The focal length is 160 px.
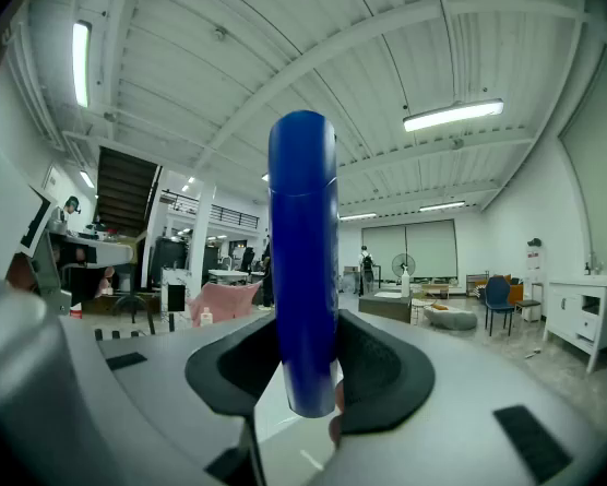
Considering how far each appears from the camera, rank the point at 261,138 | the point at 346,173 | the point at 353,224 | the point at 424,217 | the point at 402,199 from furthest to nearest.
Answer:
the point at 353,224
the point at 424,217
the point at 402,199
the point at 346,173
the point at 261,138

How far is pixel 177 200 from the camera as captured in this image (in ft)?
21.061

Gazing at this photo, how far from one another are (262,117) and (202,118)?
0.884 meters

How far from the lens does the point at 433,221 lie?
4.273 m

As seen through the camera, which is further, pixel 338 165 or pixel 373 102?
pixel 338 165

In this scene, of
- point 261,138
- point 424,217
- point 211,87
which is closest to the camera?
point 211,87

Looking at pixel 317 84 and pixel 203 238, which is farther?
pixel 203 238

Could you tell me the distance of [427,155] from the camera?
6.237ft

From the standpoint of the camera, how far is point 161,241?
8.407ft

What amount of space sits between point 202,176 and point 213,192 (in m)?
0.411

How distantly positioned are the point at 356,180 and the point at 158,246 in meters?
4.183

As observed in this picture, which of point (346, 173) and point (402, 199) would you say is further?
point (402, 199)

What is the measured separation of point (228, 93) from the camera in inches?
54.34

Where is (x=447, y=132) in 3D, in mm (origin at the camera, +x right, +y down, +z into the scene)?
(2025, -1517, 1541)

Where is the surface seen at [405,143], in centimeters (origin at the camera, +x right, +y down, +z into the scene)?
(155.5, -149.4, 198.6)

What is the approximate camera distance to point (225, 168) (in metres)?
3.117

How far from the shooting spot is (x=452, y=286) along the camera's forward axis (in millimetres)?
3933

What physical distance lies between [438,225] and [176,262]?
6.712m

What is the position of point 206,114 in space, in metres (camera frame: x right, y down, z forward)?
(-1.332, -1.692, 1.664)

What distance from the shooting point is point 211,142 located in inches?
83.98

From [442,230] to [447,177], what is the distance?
7.209 feet

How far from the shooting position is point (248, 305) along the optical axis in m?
1.707

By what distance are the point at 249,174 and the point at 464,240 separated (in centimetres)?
629.3
